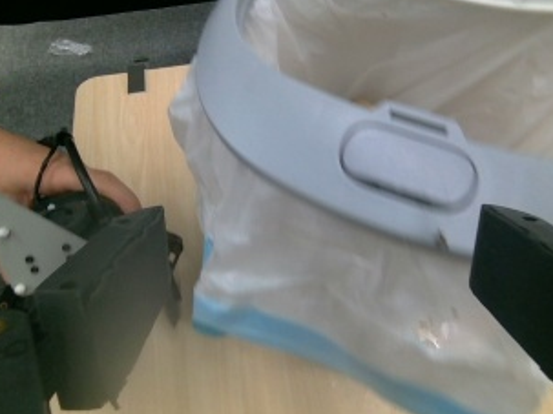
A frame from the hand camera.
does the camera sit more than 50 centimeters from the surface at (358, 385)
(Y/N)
N
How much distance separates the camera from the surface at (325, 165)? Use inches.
Approximately 5 inches.
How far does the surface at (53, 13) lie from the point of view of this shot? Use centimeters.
Depth: 131 centimeters.
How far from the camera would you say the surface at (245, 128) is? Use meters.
Estimated at 0.13 meters.
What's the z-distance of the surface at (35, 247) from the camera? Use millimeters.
Maybe 240 millimeters.
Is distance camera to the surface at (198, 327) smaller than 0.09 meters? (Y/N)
N
